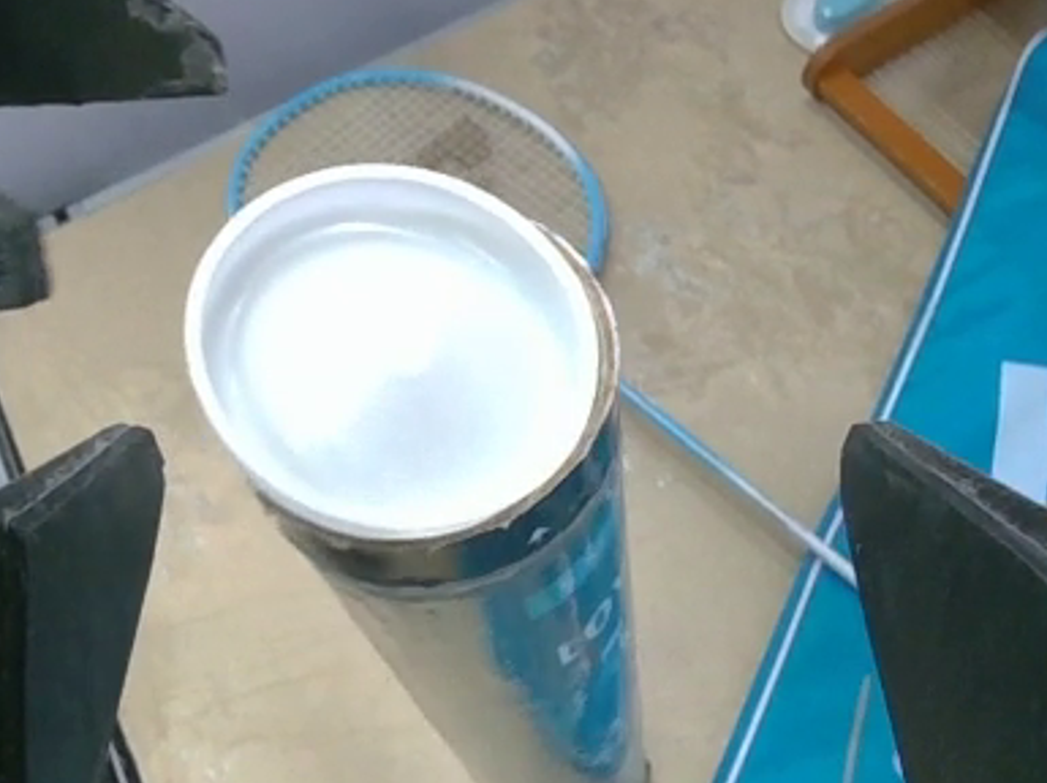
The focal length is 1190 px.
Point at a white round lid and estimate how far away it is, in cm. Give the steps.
Position in the image: (390, 311)
Opposite edges: (189, 352), (599, 352)
Span in pixels = 599 − 189 = 410 px
Actual span ≈ 6.5 cm
Distance = focal length × actual span / span in pixels = 1190 × 6.5 / 410 = 18.9 cm
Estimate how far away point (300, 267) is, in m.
0.197
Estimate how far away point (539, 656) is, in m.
0.243
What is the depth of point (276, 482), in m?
0.180
